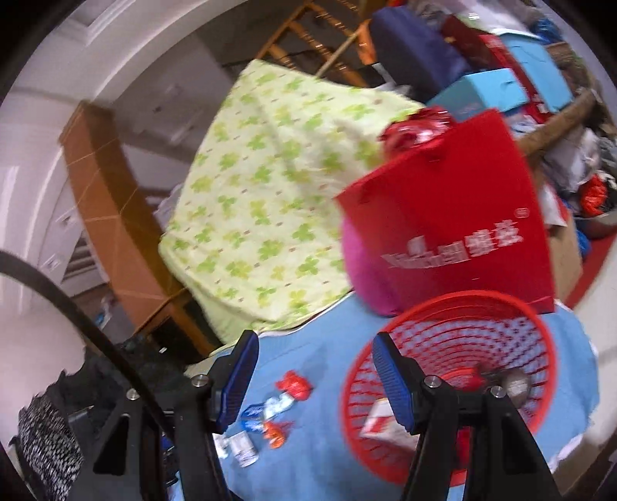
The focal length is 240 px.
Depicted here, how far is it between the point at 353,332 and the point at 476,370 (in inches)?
15.64

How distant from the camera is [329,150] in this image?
0.761 metres

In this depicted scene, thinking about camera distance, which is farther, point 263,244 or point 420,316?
point 263,244

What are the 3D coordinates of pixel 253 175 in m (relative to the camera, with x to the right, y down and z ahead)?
(-0.310, -0.509, 1.153)

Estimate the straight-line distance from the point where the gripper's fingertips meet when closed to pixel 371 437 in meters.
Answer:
0.157

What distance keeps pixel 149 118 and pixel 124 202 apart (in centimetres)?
180.9

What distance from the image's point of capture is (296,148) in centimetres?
88.9

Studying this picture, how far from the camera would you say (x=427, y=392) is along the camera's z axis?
73 mm

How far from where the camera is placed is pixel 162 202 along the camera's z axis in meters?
3.695

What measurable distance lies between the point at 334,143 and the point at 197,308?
3.770 ft

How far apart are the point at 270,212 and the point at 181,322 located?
77.1cm

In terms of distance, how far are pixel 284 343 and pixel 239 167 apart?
3.040 feet

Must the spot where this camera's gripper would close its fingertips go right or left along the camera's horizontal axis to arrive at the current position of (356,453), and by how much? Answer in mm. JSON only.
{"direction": "right", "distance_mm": 41}

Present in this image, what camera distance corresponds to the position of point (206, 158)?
3.835ft

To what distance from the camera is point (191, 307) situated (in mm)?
1249

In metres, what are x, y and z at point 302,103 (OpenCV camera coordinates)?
(-0.044, -0.743, 0.850)

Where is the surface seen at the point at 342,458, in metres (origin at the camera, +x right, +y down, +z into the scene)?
(0.048, 0.300, 0.294)

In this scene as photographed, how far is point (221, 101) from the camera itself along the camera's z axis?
2648 millimetres

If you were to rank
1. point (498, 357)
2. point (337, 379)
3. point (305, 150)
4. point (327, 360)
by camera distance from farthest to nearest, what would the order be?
point (305, 150) > point (327, 360) > point (337, 379) > point (498, 357)

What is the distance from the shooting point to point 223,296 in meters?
1.153

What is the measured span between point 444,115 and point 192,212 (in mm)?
1304

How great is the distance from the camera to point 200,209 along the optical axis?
4.001ft

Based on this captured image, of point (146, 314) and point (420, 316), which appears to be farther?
point (146, 314)

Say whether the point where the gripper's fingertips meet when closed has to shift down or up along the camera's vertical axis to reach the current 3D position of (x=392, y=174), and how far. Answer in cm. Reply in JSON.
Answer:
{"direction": "up", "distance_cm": 16.6}

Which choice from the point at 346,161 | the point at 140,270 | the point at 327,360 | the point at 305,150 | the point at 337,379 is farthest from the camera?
the point at 140,270

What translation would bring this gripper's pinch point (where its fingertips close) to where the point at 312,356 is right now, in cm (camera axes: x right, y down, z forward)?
(0.0, 21.1, 53.5)

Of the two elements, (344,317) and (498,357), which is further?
(344,317)
